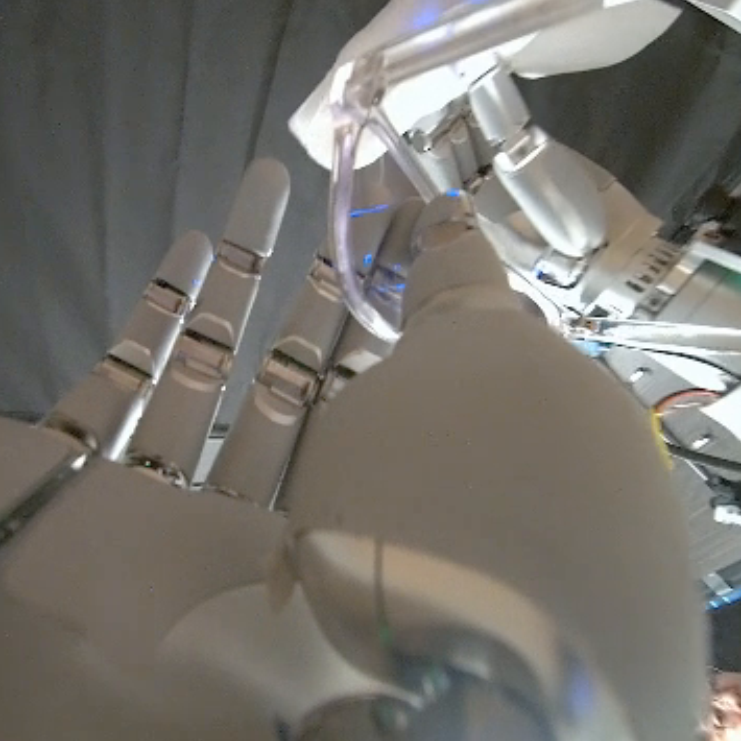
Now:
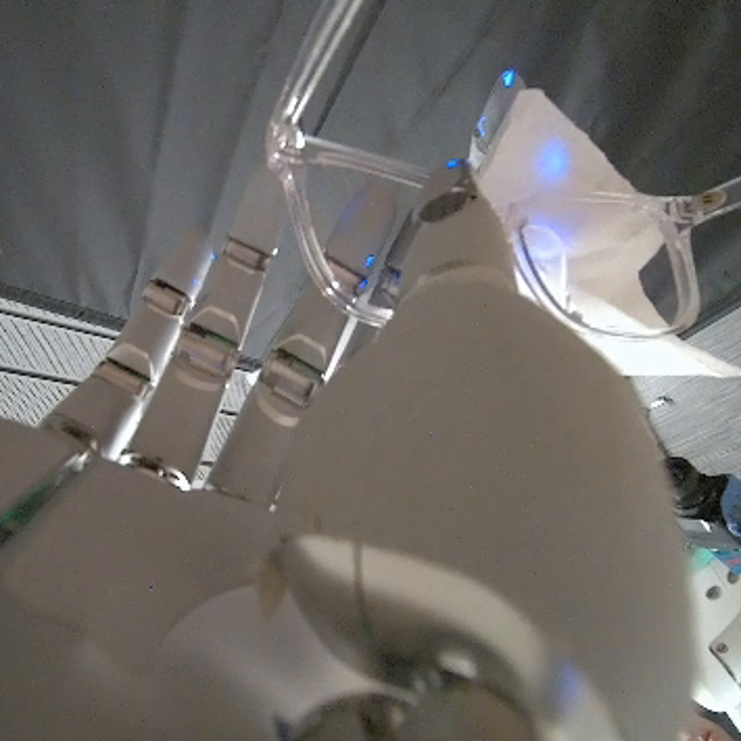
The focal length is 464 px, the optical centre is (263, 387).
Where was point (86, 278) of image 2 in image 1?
[62, 384]
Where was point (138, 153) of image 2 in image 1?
[88, 270]
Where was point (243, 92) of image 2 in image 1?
[166, 202]
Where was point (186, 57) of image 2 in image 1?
[112, 186]
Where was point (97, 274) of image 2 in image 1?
[70, 377]
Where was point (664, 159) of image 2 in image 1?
hidden
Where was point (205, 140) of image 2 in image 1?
[143, 247]
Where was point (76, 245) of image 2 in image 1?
[48, 360]
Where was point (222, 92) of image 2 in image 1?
[148, 206]
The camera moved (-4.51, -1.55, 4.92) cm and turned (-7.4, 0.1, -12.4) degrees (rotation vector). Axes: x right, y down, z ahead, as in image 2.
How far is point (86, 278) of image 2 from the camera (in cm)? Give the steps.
In image 1: (62, 384)
Lens distortion: small, but non-square pixels can throw off triangulation
Estimated depth ≈ 74.4 cm
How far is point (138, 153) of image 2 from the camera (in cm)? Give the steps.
In image 1: (88, 270)
Lens distortion: small, but non-square pixels can throw off triangulation
Estimated depth ≈ 57.6 cm
